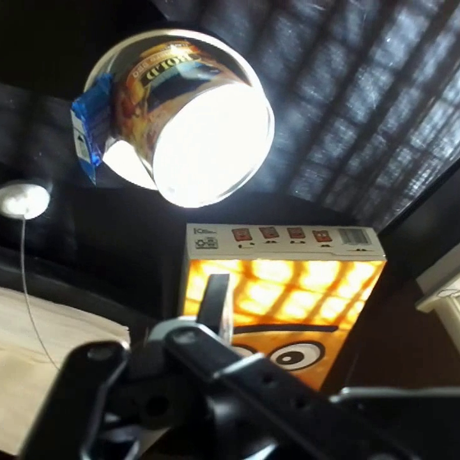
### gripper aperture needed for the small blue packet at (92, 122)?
Somewhere near 0.8 inches.

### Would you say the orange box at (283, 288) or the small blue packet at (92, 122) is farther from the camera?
The orange box is further away.

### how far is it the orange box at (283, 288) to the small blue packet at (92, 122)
I get 9.8 inches.

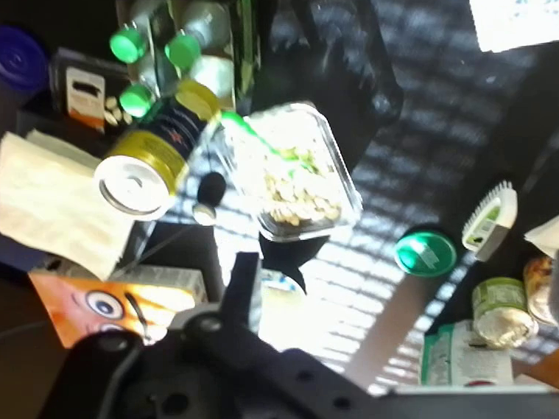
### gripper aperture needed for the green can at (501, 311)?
Somewhere near 3.1 inches.

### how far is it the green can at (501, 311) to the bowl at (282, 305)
I get 12.8 inches.

